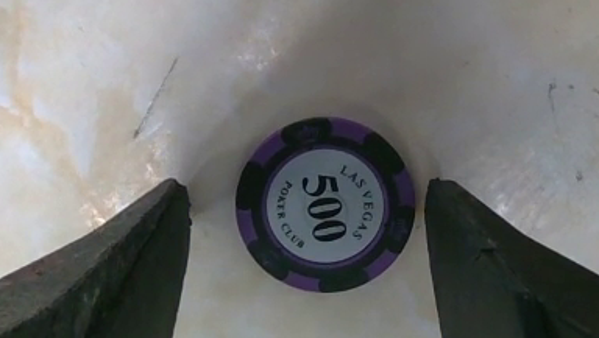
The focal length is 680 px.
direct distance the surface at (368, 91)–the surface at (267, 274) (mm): 48
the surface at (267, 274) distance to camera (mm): 158
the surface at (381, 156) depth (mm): 149
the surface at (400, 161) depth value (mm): 149
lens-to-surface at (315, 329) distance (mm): 161
